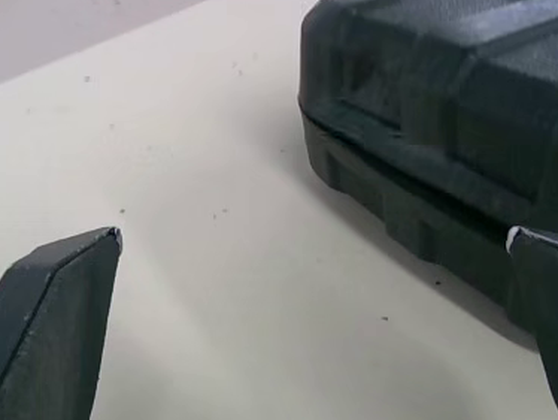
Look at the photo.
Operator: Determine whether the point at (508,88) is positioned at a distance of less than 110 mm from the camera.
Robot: nope
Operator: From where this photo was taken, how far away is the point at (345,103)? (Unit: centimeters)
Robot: 18.7 cm
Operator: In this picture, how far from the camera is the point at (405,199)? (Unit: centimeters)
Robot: 17.0 cm
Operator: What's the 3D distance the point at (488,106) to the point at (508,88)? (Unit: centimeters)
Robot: 0.6 cm
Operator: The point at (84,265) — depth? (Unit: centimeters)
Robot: 8.4 cm
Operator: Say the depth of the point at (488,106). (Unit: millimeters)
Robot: 142 mm
